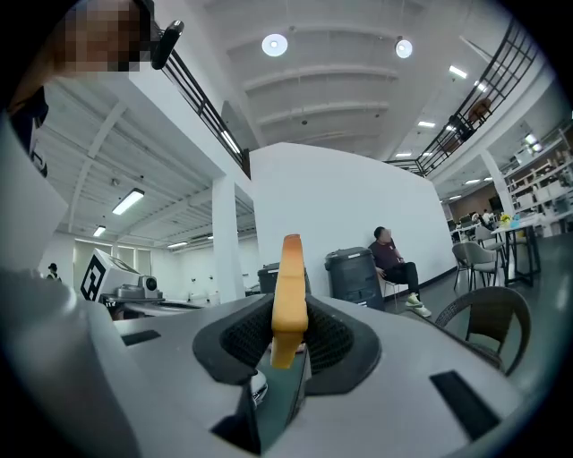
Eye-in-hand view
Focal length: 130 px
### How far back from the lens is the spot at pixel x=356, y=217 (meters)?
2.17 m

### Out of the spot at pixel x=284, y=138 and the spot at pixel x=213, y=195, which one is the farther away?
The spot at pixel x=284, y=138

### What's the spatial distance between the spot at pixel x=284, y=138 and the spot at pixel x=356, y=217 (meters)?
4.82 m

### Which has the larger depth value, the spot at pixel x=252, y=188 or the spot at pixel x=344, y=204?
The spot at pixel x=252, y=188

